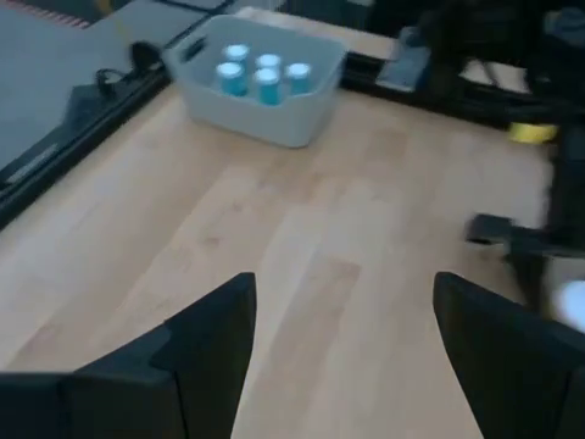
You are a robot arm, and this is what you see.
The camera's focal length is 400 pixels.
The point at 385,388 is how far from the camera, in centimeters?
Maybe 30.9 cm.

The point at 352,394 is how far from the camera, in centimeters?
Maybe 30.6 cm.

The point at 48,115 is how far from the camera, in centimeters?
Maybe 190.0 cm.

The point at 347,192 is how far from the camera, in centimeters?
Maybe 44.6 cm.

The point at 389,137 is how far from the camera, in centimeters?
Maybe 50.6 cm.

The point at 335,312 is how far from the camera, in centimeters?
Maybe 35.1 cm.

